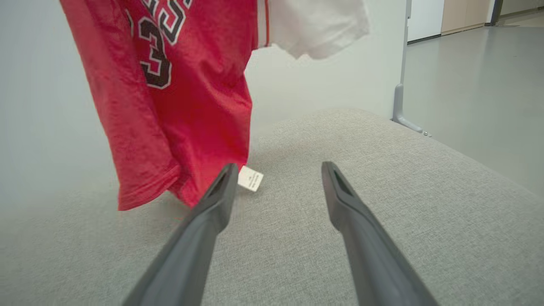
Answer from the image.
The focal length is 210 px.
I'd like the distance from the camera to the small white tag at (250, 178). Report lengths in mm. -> About 287 millimeters from the camera.
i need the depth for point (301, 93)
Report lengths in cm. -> Estimated at 80.2 centimeters.
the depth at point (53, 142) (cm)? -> 66.8 centimeters, roughly.
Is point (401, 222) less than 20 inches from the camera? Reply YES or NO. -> YES
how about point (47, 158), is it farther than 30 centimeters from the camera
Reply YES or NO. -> YES
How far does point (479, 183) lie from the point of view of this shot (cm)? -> The camera is 24.6 centimeters from point (479, 183).
